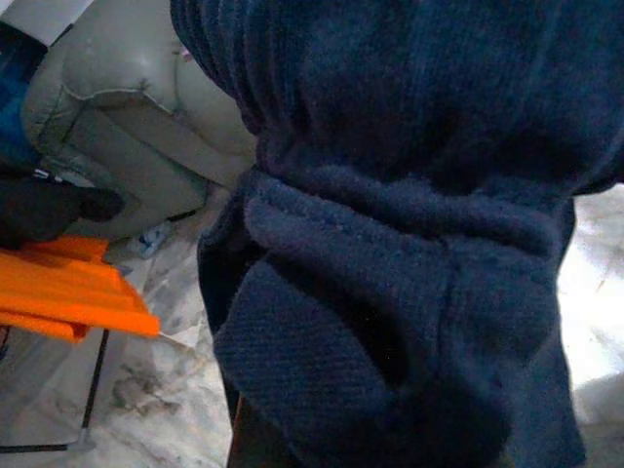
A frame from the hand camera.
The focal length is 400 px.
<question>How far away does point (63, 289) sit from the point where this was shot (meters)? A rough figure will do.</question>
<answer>0.76 meters</answer>
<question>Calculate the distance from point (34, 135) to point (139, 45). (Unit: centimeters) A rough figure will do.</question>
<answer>35 centimeters</answer>
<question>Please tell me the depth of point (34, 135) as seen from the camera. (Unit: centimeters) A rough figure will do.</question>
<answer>90 centimeters</answer>
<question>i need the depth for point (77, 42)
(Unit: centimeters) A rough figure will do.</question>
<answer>81 centimeters</answer>
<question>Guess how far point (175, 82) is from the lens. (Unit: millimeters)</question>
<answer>790 millimeters</answer>
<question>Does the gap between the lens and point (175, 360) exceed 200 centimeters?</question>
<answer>No</answer>
